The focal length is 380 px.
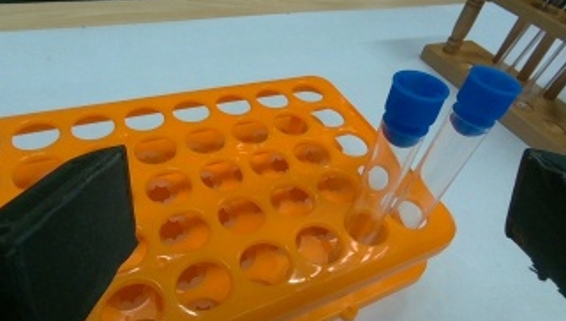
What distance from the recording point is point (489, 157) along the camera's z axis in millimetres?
283

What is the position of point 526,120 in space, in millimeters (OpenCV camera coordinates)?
(193, -31, 300)

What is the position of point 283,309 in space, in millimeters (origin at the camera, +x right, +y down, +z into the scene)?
(0, 50, 130)

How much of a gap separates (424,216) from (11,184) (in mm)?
161

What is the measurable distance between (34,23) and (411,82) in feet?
1.22

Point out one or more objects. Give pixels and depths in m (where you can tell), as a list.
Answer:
- wooden rack (561, 48)
- orange tube rack (201, 226): 0.147 m

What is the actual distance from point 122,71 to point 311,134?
173 millimetres

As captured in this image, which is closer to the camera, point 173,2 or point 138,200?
point 138,200

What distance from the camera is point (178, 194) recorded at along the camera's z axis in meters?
0.16

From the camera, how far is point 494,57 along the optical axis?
0.37 metres

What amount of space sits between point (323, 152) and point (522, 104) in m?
0.23

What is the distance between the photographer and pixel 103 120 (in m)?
0.18

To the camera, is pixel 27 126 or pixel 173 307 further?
pixel 27 126

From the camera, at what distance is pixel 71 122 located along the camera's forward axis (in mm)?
171

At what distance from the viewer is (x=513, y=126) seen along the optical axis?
30.8cm

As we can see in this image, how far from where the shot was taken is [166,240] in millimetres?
143

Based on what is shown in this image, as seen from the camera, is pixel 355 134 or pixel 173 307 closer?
pixel 173 307

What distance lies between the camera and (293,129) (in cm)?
20.4
